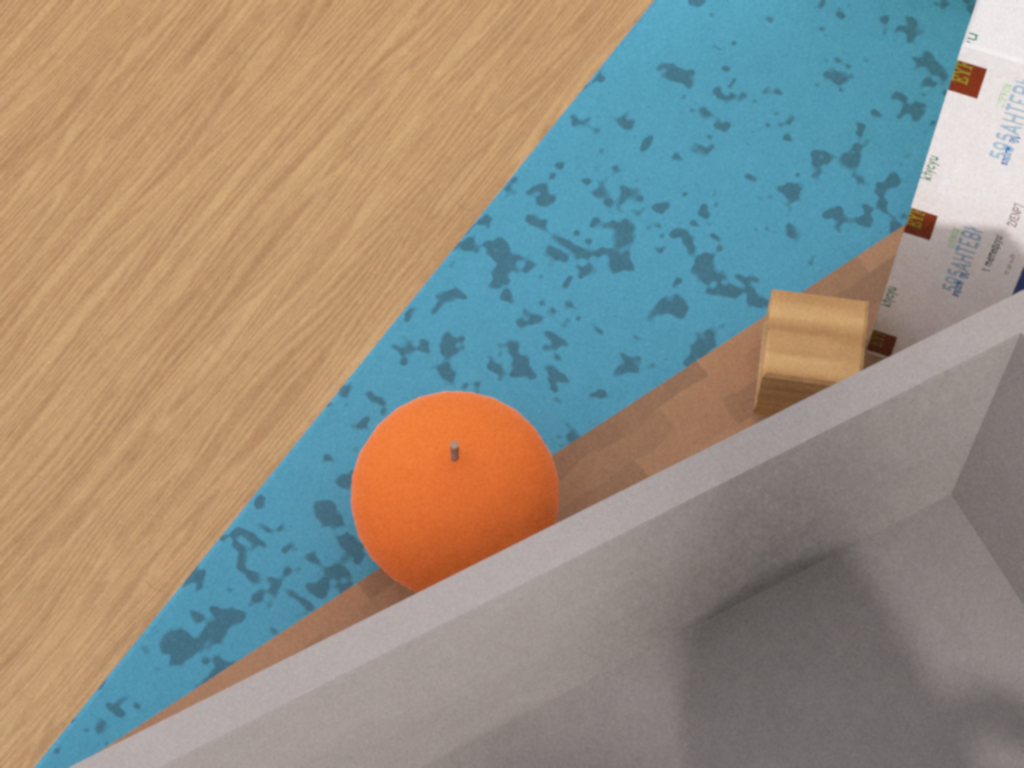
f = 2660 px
Q: Is the spot at 561,512 nearer to the camera than the spot at 156,39, or the other way round?
A: the spot at 561,512
Q: Is the block located at 807,347 nearer to the camera than the spot at 225,175, or the other way round?
A: the block located at 807,347
Q: Next, the distance between the spot at 561,512 and the spot at 973,499. Answer in cm. Roughly is fine.
A: 13 centimeters
Q: If I'm looking through this camera, how far away is the spot at 900,247 (cm)? Roughly is fine.
A: 79 centimeters
Q: What is the distance between the camera and the spot at 973,499 (cm)? Roughly is fine.
A: 82 centimeters
Q: Give me the range from the camera to the spot at 844,307. Answer in cm. Roughly is fine.
A: 83 centimeters
